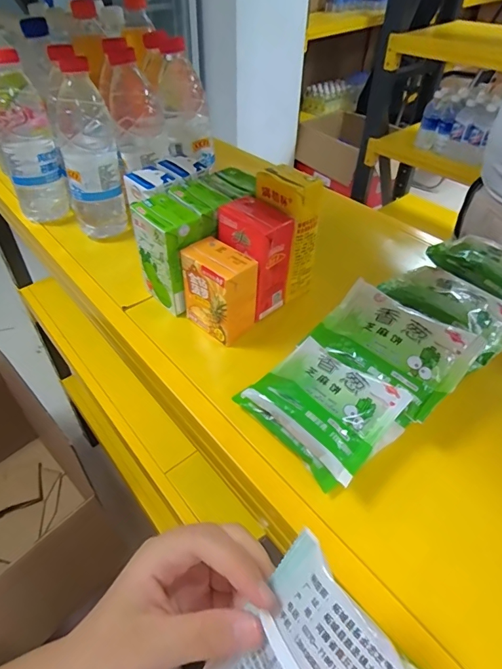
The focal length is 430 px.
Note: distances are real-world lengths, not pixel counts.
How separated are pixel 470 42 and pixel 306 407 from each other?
1991 millimetres

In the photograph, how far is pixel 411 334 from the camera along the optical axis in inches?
14.19

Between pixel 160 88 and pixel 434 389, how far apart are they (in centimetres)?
47.2

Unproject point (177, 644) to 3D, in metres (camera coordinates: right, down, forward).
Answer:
(-0.035, 0.145, 0.206)

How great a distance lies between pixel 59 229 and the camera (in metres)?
0.59

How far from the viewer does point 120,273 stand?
0.56 metres

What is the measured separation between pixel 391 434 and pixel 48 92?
0.57 m

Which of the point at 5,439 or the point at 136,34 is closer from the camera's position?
the point at 136,34

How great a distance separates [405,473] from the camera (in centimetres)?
33.4

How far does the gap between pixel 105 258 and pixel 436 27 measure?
5.853 feet

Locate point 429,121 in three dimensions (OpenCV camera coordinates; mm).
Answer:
(701, -838, 1690)

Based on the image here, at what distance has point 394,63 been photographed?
168.0 cm

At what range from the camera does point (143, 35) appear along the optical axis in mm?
552

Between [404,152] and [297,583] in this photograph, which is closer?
[297,583]

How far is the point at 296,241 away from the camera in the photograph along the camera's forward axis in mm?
417

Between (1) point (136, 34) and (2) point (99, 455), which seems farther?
(2) point (99, 455)

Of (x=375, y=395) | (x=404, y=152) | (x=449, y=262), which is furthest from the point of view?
(x=404, y=152)

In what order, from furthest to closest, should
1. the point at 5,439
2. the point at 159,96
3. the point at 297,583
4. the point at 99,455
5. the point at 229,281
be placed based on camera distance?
the point at 99,455 > the point at 5,439 > the point at 159,96 > the point at 229,281 > the point at 297,583

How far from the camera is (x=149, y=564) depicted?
0.22 metres

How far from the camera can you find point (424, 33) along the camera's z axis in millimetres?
1656

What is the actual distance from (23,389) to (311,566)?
1.45 m

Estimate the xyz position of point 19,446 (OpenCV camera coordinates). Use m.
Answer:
(-0.838, 0.407, 1.527)
